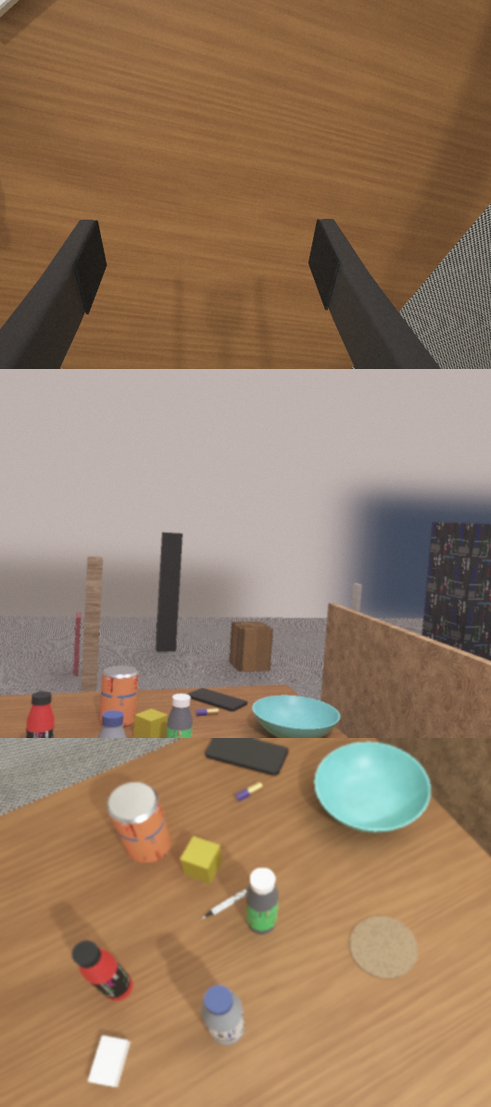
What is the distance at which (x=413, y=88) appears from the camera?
30.9 centimetres

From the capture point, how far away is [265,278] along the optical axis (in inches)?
16.33

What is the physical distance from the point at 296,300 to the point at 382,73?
0.293 m

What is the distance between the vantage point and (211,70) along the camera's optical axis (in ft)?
0.900

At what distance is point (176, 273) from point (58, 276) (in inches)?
12.37

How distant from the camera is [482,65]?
308 mm

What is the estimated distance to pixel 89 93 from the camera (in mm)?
269

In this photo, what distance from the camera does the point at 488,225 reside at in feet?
4.567

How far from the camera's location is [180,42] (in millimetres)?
259

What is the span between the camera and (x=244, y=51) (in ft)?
0.887

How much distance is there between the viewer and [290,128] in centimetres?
31.3

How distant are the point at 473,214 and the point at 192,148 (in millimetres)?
335

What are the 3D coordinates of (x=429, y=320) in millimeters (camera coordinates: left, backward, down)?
(-900, -1697, 668)

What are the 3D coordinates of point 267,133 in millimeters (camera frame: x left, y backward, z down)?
(-20, -312, -47)

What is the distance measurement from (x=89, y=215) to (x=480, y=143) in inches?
15.81

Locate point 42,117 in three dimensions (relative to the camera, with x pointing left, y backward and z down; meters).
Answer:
(0.171, -0.273, -0.057)
